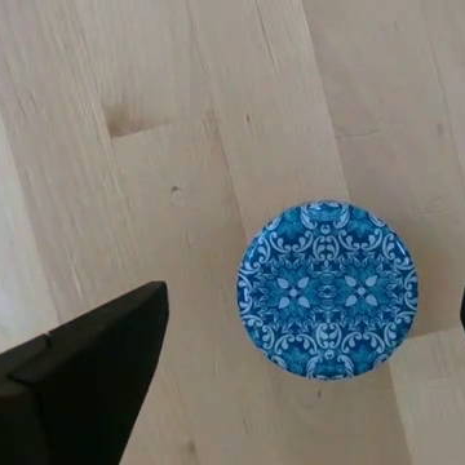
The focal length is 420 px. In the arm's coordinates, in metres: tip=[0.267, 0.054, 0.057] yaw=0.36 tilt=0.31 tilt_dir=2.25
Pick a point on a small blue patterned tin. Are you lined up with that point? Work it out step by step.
Small blue patterned tin: pixel (327, 289)
Where the gripper would land: (322, 282)
Gap right in the image: about 0.001 m
Gap up in the image: about -0.003 m
Image right, in the arm's axes = (cos(yaw), sin(yaw)) = (cos(0.36), sin(0.36)) = (0.936, 0.352)
Image up, in the arm's axes = (-sin(yaw), cos(yaw)) = (-0.352, 0.936)
Move = gap right * image right + gap up * image up = 0.001 * (0.936, 0.352) + (-0.003) * (-0.352, 0.936) = (0.002, -0.002) m
Target = tip + move = (0.267, 0.054) + (0.002, -0.002) = (0.269, 0.052) m
Distance to move = sqrt(0.002^2 + (-0.002)^2) = 0.003 m
Lined up (within 0.02 m)? 0.003 < 0.02, so yes
